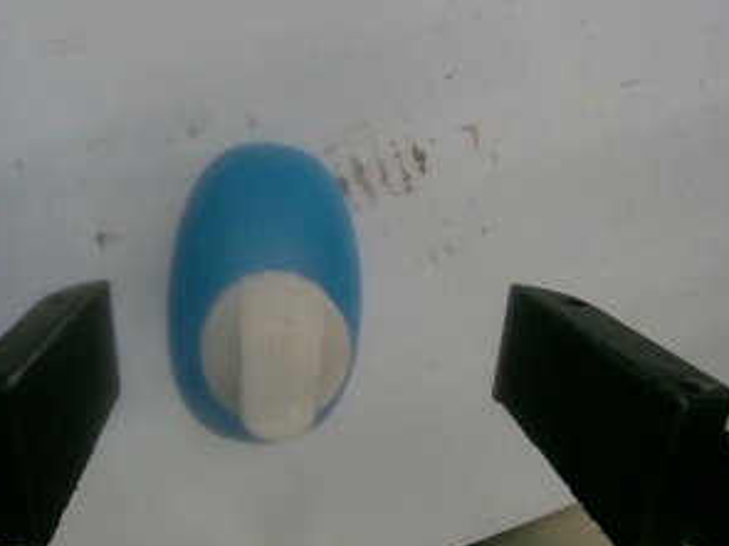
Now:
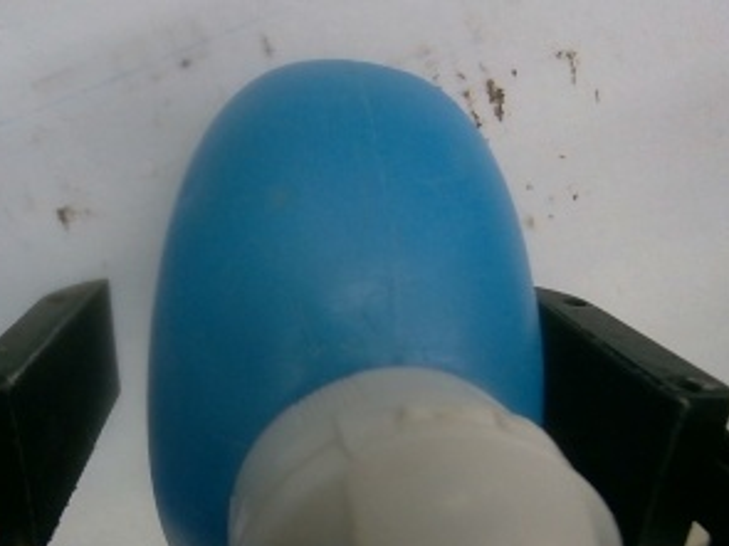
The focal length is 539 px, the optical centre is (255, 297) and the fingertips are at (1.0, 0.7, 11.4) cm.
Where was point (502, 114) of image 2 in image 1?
[425, 170]
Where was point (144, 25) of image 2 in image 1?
[165, 107]
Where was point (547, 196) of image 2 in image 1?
[462, 230]
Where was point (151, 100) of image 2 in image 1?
[168, 157]
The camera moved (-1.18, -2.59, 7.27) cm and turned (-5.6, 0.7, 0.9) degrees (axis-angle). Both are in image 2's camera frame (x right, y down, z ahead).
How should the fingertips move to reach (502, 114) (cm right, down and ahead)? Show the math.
Same point in image 1: (425, 170)
Lens distortion: small
Corrected for the turn = (425, 170) rotated by (5.6, -0.7, -0.9) degrees = (420, 111)
Parallax in x = 420 - 502 = -82 px
Pixels from centre = 420 - 255 = 165 px
Depth = (focal length × move right - pixels from centre × move ahead) / parallax = (539 × (-1.18) - 165 × 7.27) / (-82) = (-636.02 - 1199.55) / (-82) = -1835.57 / (-82) = 22.4 cm
Right of the camera ≈ 10.4 cm
Down from the camera ≈ -7.7 cm
From the fingertips = (right, down, depth) - fingertips = (10.4, -7.7, 22.4) - (1.0, 0.7, 11.4) = (9.4, -8.4, 11.0) cm
Between the fingers? no
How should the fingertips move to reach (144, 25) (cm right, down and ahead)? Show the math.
Same point in image 1: (165, 107)
Lens distortion: small, but the shift is too small to rely on once the turn is undone
Estimated depth ≈ 19.9 cm
Right of the camera = (x - centre x) × depth / focal length = (144 - 255) × 19.9 / 539 = -4.1 cm
Down from the camera = (y - centre y) × depth / focal length = (25 - 297) × 19.9 / 539 = -10.0 cm
From the fingertips = (right, down, depth) - fingertips = (-4.1, -10.0, 19.9) - (1.0, 0.7, 11.4) = (-5.1, -10.7, 8.5) cm
Between the fingers? no
